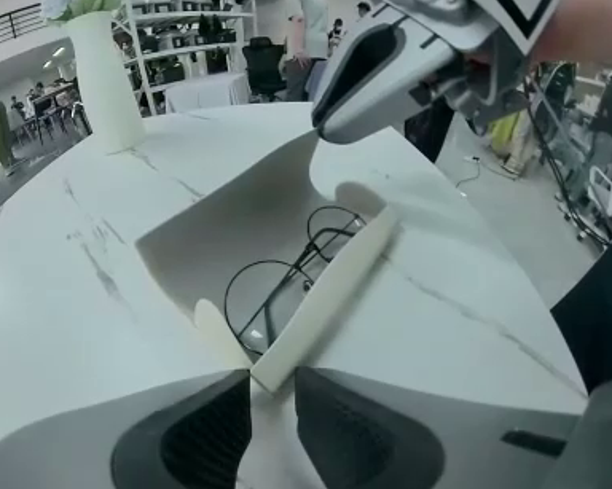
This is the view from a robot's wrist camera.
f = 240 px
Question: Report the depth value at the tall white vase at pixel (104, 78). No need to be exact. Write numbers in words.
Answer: Twenty-six centimetres.

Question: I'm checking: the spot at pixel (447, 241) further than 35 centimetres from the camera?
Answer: Nope.

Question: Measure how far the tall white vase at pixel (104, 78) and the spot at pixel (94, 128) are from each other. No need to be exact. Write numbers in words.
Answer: Nine centimetres.

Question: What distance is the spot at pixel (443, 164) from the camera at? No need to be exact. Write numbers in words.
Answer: Two hundred twenty-three centimetres.

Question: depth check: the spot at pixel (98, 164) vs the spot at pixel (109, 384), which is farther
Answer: The spot at pixel (98, 164).

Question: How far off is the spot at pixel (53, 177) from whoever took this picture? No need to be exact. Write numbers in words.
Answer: Twenty-nine centimetres.

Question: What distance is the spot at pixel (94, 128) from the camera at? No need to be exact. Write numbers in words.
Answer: Thirty centimetres.

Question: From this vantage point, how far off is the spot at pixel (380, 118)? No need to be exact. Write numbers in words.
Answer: Fifteen centimetres.

